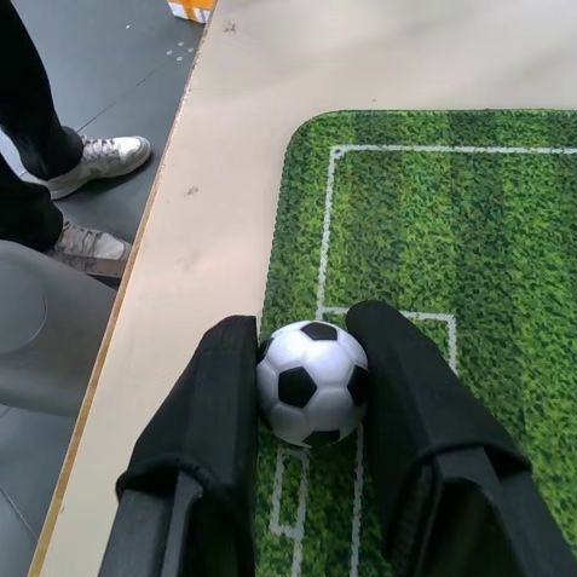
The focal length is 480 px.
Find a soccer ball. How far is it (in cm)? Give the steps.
Pixel: (312, 363)
Opposite edges: (312, 322), (312, 445)
Span in pixels = 445 − 322 = 123 px
Actual span ≈ 2.1 cm
Depth = focal length × actual span ÷ span in pixels = 480 × 2.1 ÷ 123 = 8.2 cm
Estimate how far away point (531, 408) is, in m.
0.096
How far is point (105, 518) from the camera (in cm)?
9.8
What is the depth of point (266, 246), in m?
0.123
